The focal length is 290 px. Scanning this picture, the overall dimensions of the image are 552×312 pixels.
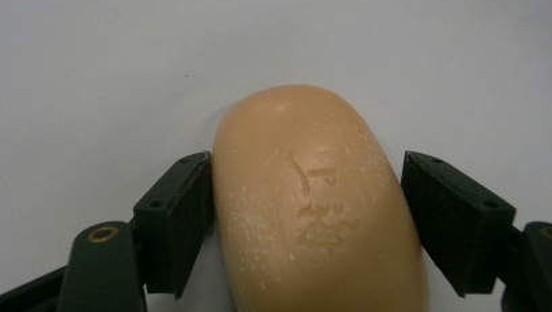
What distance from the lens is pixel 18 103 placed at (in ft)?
0.391

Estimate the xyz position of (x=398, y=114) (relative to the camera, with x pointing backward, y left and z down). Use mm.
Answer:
(-126, -53, -18)

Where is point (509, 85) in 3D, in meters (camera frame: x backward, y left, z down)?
(-0.135, -0.108, -0.033)

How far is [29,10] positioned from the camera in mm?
139

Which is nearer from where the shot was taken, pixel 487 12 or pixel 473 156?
pixel 473 156

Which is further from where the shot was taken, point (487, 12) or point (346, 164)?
point (487, 12)

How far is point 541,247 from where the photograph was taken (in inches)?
2.24

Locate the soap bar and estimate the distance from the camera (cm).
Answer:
(320, 208), 7.1 cm

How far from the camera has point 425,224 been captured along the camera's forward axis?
0.265 ft

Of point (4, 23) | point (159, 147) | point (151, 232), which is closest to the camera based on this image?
point (151, 232)

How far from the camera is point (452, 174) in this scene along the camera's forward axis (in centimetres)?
7.7

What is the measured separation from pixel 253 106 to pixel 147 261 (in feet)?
0.166

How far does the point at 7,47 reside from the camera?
130 mm

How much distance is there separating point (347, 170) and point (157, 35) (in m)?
0.113

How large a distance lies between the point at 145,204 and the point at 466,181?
78 millimetres

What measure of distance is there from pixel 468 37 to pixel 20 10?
8.64 inches

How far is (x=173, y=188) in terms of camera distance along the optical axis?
70 mm

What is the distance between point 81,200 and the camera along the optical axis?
0.105 metres
